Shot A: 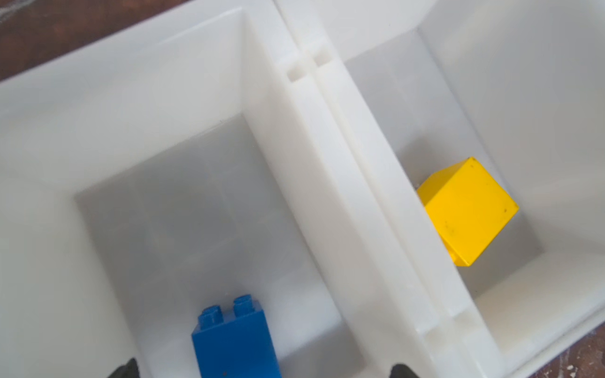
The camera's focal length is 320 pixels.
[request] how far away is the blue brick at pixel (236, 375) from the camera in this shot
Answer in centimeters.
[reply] 12.3
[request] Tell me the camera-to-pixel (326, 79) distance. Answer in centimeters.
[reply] 10.5
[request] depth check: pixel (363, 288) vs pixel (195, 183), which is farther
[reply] pixel (195, 183)
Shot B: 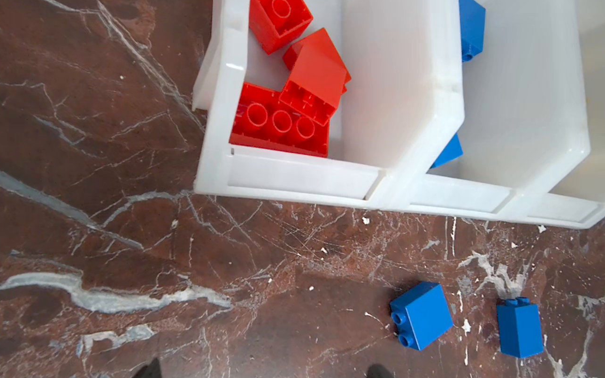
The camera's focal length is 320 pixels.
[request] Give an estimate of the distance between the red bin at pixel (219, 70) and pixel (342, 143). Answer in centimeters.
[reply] 13.1
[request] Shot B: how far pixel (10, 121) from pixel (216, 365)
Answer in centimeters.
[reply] 16.2
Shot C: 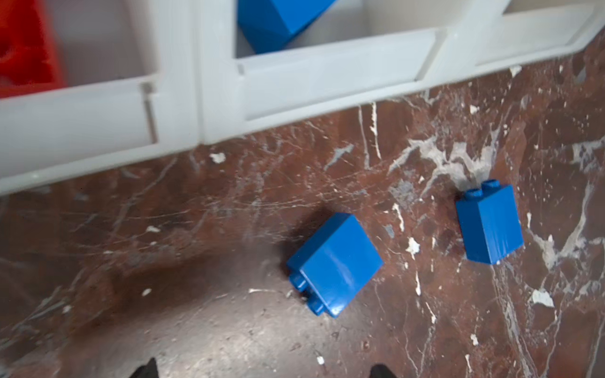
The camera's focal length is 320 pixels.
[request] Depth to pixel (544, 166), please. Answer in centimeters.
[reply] 25.8
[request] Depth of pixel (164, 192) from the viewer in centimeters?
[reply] 13.3
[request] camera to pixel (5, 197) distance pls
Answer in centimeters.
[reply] 10.6
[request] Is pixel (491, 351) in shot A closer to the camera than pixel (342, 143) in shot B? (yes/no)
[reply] Yes.
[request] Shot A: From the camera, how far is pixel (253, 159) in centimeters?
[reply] 17.3
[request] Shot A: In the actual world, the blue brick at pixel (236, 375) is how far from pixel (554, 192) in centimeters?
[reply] 17.7
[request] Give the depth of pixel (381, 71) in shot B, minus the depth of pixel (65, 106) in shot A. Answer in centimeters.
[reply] 11.6
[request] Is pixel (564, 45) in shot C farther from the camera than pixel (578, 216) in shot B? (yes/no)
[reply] No.
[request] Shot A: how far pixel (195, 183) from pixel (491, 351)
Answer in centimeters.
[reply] 14.0
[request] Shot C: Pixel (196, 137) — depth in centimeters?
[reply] 10.8
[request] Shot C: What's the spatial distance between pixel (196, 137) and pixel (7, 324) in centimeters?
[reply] 10.0
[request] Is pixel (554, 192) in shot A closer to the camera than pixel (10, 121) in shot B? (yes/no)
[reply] No.
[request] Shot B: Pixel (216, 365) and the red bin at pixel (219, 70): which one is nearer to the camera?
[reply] red bin at pixel (219, 70)
